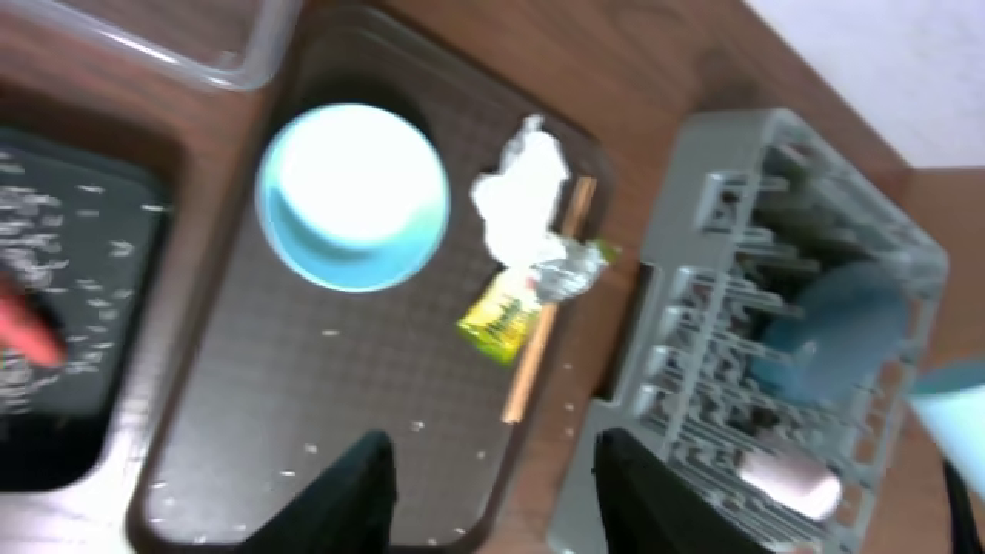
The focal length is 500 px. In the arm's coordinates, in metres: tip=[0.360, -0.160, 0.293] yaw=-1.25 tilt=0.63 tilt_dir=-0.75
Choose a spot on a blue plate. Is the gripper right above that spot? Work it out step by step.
Blue plate: pixel (350, 176)
Going straight down, the gripper lands at: (262, 262)
Offset right in the picture ≈ 0.061 m
Offset up in the picture ≈ 0.059 m
Picture right, in the arm's axes = (cos(yaw), sin(yaw)) = (cos(-1.25), sin(-1.25)) = (0.315, -0.949)
Picture up, in the arm's axes = (-sin(yaw), cos(yaw)) = (0.949, 0.315)
Move = offset right · picture right + offset up · picture up = 0.061 · (0.315, -0.949) + 0.059 · (0.949, 0.315) = (0.075, -0.039) m
Target = tip + move = (0.360, -0.160) + (0.075, -0.039) = (0.435, -0.199) m
Length of the move = √(0.075² + (-0.039)²) = 0.085 m
Lined up (within 0.02 m)? 0.085 ≥ 0.02, so no
